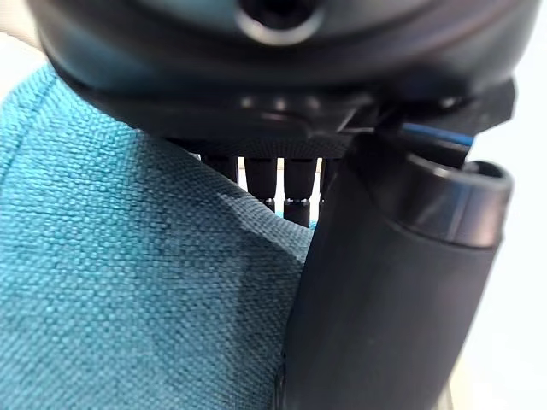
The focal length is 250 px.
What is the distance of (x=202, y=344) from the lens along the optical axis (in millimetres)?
79

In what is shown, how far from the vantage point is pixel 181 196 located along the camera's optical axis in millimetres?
74

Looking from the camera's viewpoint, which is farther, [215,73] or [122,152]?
[122,152]

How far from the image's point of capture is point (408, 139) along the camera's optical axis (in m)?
0.053

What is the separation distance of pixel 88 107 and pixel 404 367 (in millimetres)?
106

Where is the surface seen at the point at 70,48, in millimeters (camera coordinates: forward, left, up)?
(44, 37, 30)

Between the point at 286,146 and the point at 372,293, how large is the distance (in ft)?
0.155

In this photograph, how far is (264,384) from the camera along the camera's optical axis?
0.077 m

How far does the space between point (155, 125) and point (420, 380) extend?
0.281 ft

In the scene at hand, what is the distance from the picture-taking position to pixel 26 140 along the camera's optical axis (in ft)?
0.215

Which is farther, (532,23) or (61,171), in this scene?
(61,171)

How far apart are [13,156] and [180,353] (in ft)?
0.228

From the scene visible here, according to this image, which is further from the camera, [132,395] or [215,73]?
[132,395]

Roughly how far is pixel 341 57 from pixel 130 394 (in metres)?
0.103

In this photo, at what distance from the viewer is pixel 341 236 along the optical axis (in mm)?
63

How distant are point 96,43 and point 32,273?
0.061 m

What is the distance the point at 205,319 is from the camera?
0.259ft

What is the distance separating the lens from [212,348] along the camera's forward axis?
7.9cm

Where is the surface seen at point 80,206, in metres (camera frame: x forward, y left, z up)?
(0.072, 0.057, 0.004)

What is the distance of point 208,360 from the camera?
0.259 feet

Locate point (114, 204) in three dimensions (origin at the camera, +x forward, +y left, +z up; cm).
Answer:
(7.2, 4.8, 0.4)
